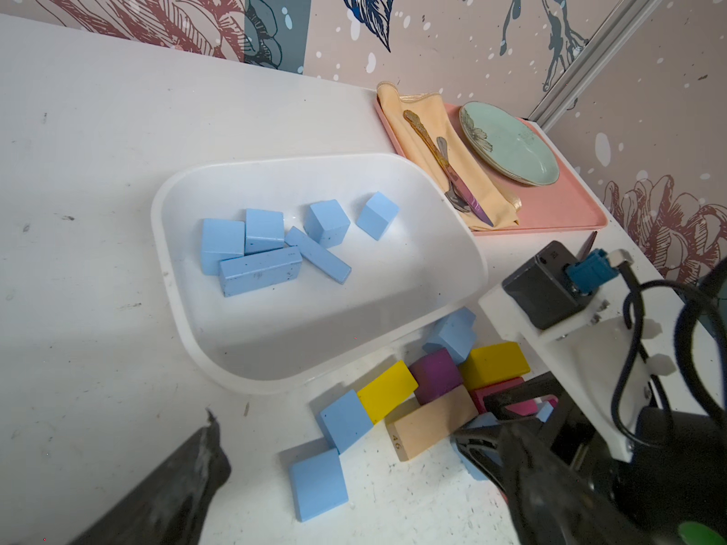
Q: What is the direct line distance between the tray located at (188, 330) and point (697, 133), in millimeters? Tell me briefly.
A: As the crow flies, the tray located at (188, 330) to point (697, 133) is 780 mm.
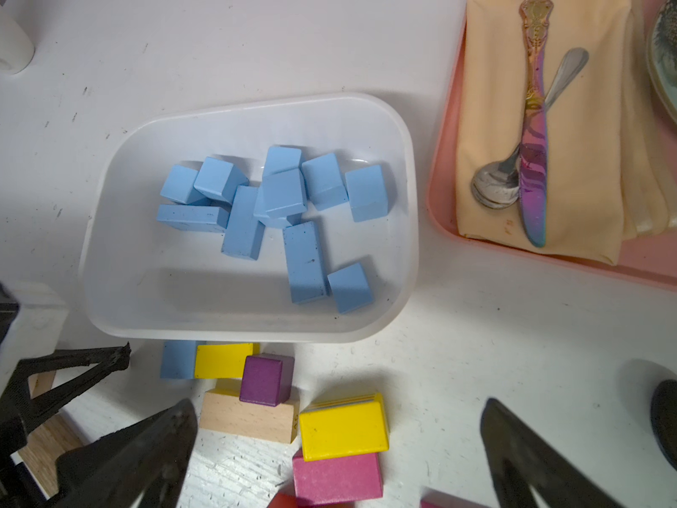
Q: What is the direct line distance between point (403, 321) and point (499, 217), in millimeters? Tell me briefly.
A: As the crow flies, point (403, 321) to point (499, 217) is 104 mm.
